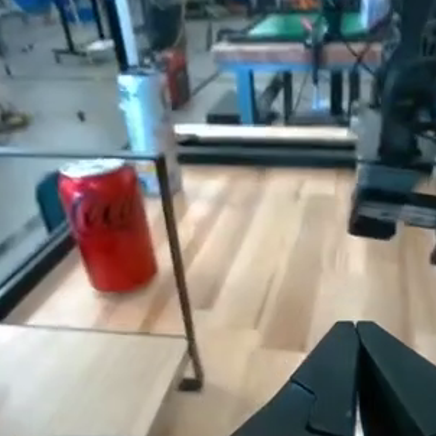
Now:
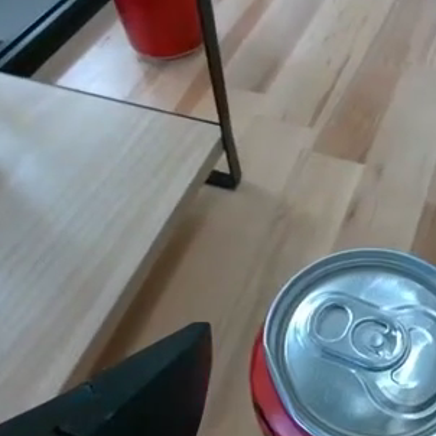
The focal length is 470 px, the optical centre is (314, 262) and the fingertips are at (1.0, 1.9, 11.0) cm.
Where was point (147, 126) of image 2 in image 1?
[124, 347]
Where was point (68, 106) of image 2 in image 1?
[49, 340]
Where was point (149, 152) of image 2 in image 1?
[128, 369]
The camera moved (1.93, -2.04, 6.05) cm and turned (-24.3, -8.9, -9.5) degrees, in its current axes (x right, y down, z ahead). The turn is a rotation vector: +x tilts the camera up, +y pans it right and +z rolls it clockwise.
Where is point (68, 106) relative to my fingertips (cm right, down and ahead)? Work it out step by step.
Same point in image 1: (49, 340)
Lens distortion: small
Without the rotation = (49, 340) rotated by (24.3, 8.9, 9.5) degrees = (138, 101)
Shift in x = 138 - 68 = 70 px
Pixels from centre = 138 - 314 = -176 px
Depth = (focal length * move right - pixels from centre * move ahead) / shift = (470 * 1.93 - (-176) * 6.05) / 70 = (907.1 - (-1064.8)) / 70 = 1971.9 / 70 = 28.2 cm
Right of the camera ~ -15.0 cm
Down from the camera ~ -9.5 cm
From the fingertips = (right, down, depth) - fingertips = (-15.0, -9.5, 28.2) - (1.0, 1.9, 11.0) = (-16.0, -11.4, 17.2) cm
Would closing now pinch that exact spot? no
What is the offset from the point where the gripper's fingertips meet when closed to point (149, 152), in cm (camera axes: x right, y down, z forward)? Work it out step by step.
Same point in image 1: (128, 369)
Lens distortion: small
Without the rotation = (128, 369) rotated by (24.3, 8.9, 9.5) degrees = (210, 142)
Shift in x = 210 - 149 = 61 px
Pixels from centre = 210 - 314 = -104 px
Depth = (focal length * move right - pixels from centre * move ahead) / shift = (470 * 1.93 - (-104) * 6.05) / 61 = (907.1 - (-629.2)) / 61 = 1536.3 / 61 = 25.2 cm
Right of the camera = (x - centre x) * depth / focal length = (149 - 314) * 25.2 / 470 = -8.8 cm
Down from the camera = (y - centre y) * depth / focal length = (152 - 262) * 25.2 / 470 = -5.9 cm
From the fingertips = (right, down, depth) - fingertips = (-8.8, -5.9, 25.2) - (1.0, 1.9, 11.0) = (-9.8, -7.8, 14.2) cm
Would closing now pinch that exact spot? no
